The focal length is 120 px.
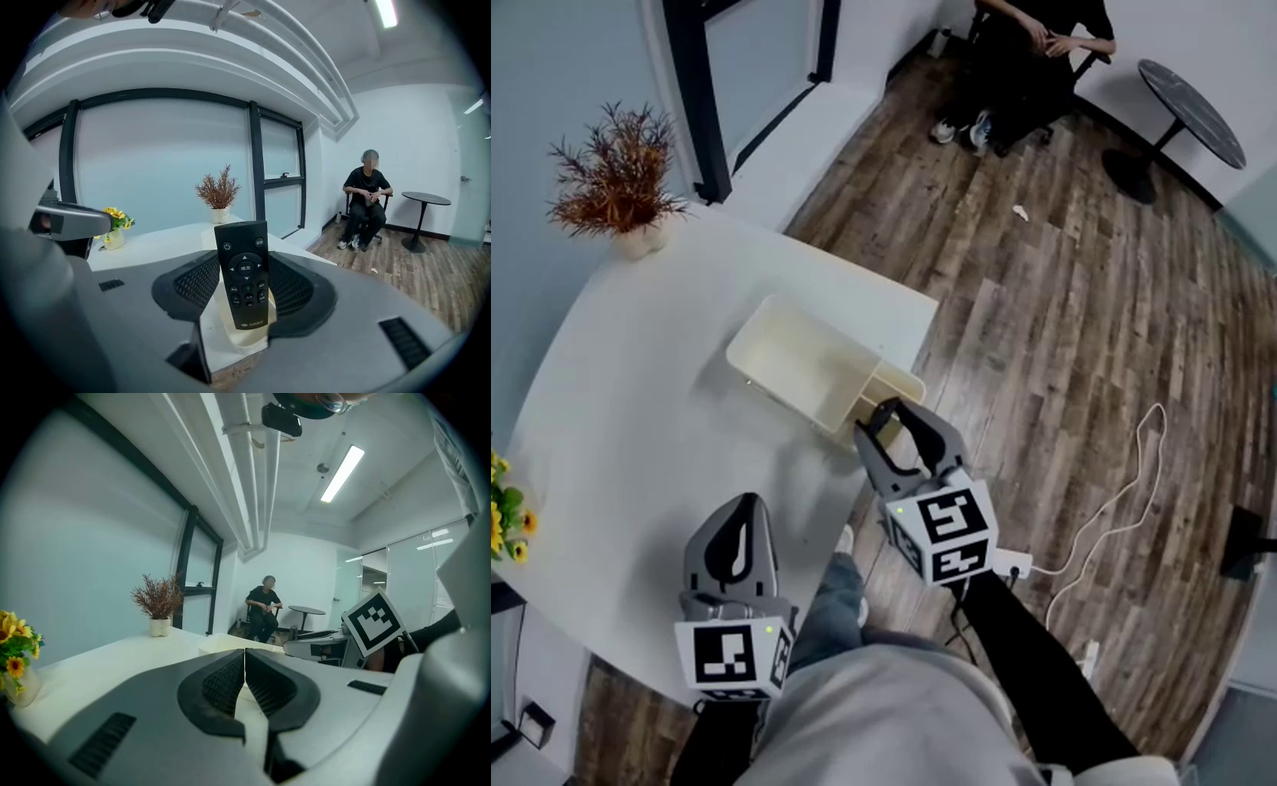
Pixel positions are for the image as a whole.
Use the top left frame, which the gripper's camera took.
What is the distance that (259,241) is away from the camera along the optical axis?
0.348ft

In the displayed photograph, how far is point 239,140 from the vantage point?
1.12 metres

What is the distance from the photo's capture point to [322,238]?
5.144 ft

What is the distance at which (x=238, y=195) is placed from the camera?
117.4cm

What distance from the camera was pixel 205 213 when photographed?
101.2cm

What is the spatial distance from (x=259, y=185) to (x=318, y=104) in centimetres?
158.0

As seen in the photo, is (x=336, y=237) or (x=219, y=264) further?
(x=336, y=237)

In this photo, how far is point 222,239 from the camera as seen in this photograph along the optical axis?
0.345 feet

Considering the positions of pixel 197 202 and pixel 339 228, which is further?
pixel 339 228

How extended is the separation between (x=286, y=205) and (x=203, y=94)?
5.314 feet

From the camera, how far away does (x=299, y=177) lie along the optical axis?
1.58m

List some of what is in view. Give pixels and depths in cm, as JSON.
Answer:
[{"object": "black remote control", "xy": [243, 272], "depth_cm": 10.3}]

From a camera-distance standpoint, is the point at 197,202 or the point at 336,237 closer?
the point at 197,202

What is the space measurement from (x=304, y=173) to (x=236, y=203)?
47.01 inches

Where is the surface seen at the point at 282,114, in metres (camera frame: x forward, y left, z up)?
(1.304, -0.489, 1.074)

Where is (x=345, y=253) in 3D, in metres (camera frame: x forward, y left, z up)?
(1.121, -1.305, -0.757)

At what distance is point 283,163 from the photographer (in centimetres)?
147.3

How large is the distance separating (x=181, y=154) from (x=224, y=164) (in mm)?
390
